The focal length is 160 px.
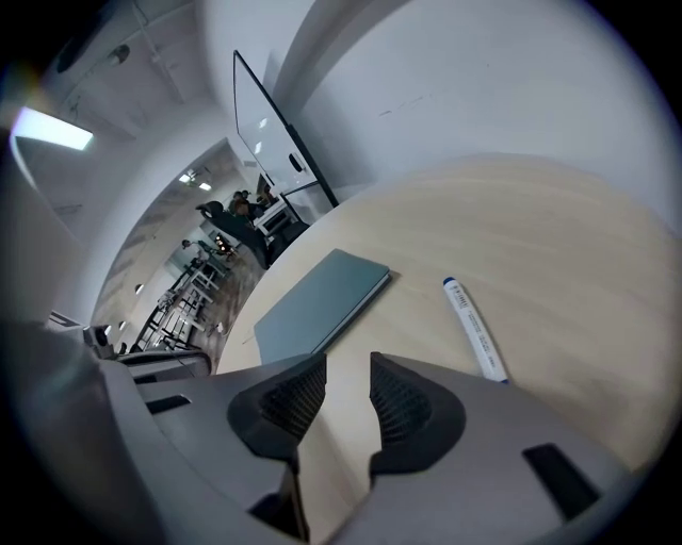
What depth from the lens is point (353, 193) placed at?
1.229m

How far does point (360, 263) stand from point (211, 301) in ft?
15.058

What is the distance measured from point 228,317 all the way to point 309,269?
2.768 meters

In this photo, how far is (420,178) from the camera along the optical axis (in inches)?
16.09

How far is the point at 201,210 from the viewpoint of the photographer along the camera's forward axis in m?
1.044

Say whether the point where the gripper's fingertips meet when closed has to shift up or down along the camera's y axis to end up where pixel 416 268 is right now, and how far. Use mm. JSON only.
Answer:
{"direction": "up", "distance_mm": 60}

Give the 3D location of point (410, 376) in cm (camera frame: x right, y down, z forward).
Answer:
(3.3, 5.2, 7.0)

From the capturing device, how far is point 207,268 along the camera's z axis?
4.010 meters

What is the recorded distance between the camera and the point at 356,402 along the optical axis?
5.02 inches

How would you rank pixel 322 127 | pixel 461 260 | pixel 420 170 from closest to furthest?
pixel 461 260, pixel 420 170, pixel 322 127

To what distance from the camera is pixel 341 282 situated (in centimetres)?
23.7

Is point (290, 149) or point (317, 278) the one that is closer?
point (317, 278)

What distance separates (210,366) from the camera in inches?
64.65

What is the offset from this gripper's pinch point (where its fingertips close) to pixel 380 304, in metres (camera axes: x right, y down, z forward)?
(0.051, -0.015, 0.085)

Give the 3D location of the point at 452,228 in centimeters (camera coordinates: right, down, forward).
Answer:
(16.4, -6.9, 21.4)

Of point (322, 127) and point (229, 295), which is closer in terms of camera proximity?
point (322, 127)

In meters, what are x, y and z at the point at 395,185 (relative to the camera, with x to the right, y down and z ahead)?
(0.159, -0.274, 0.452)

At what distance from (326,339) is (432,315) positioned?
120 millimetres

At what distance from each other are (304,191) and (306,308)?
2247mm

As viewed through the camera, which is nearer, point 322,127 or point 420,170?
point 420,170

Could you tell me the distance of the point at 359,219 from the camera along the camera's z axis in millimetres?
394

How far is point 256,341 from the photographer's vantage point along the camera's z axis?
0.871 ft

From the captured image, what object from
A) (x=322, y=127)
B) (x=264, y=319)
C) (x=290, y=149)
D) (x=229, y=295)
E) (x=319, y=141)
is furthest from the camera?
(x=229, y=295)

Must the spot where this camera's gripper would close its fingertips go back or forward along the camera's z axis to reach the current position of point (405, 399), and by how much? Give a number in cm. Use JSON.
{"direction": "back", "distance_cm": 4.3}

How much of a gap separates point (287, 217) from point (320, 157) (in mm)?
597

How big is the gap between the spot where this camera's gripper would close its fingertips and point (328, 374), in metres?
0.081

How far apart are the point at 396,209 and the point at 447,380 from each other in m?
0.348
